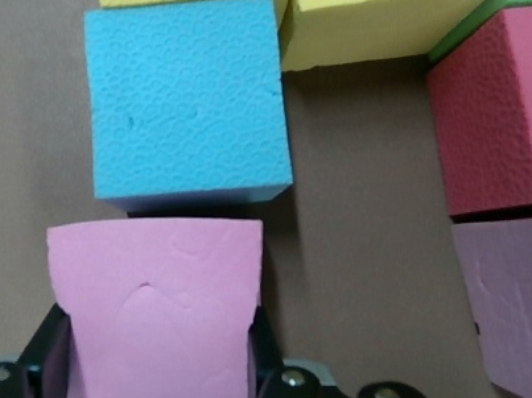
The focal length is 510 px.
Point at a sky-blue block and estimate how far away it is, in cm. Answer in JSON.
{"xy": [182, 75], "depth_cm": 15.3}
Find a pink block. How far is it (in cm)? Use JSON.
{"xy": [520, 95], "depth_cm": 15.1}
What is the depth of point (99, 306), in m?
0.146
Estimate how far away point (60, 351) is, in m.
0.141
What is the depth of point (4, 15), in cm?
22.7
